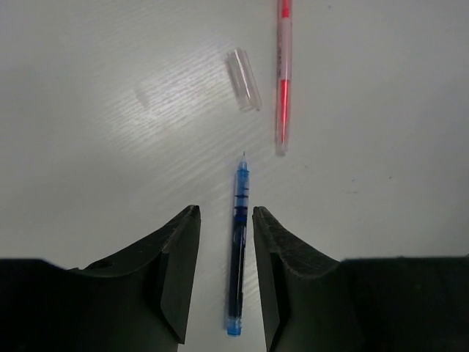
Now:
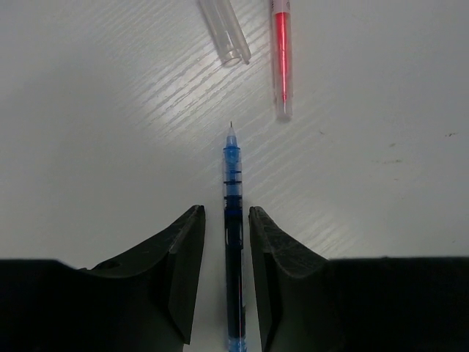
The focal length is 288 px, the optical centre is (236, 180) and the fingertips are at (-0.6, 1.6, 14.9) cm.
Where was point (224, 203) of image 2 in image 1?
[233, 212]
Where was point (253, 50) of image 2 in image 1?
[263, 102]
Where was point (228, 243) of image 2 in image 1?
[235, 242]
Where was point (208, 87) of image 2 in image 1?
[227, 125]
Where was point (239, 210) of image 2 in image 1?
[245, 217]
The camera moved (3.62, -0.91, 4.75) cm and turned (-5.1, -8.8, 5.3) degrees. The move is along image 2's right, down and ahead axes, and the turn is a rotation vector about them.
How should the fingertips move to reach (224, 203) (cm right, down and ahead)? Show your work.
Same point in image 1: (233, 212)
Lens distortion: small
With the camera's turn undone = (233, 212) rotated by (5.1, 8.8, -5.3) degrees = (279, 185)
Shift in x = 279 - 224 = 55 px
Pixels from centre = 279 - 236 = 43 px
Depth = (focal length · move right - pixels from centre · move ahead) / shift = (288 · 3.62 - 43 · 4.75) / 55 = (1042.56 - 204.25) / 55 = 838.31 / 55 = 15.2 cm
Right of the camera = (x - centre x) · depth / focal length = (224 - 236) · 15.2 / 288 = -0.6 cm
Down from the camera = (y - centre y) · depth / focal length = (203 - 180) · 15.2 / 288 = 1.2 cm
Offset = (right, down, depth) - fingertips = (-0.6, 1.2, 15.2) - (-0.6, 1.6, 14.9) = (0.0, -0.4, 0.3) cm
Would the fingertips close on that exact spot? yes
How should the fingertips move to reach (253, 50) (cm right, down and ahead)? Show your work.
Same point in image 1: (263, 102)
Lens distortion: small
With the camera's turn undone = (263, 102) rotated by (5.1, 8.8, -5.3) degrees = (301, 67)
Shift in x = 301 - 253 = 48 px
Pixels from centre = 301 - 236 = 65 px
Depth = (focal length · move right - pixels from centre · move ahead) / shift = (288 · 3.62 - 65 · 4.75) / 48 = (1042.56 - 308.75) / 48 = 733.81 / 48 = 15.3 cm
Right of the camera = (x - centre x) · depth / focal length = (253 - 236) · 15.3 / 288 = 0.9 cm
Down from the camera = (y - centre y) · depth / focal length = (50 - 180) · 15.3 / 288 = -6.9 cm
Offset = (right, down, depth) - fingertips = (0.9, -6.9, 15.3) - (-0.6, 1.6, 14.9) = (1.5, -8.5, 0.4) cm
Would the fingertips close on that exact spot? no
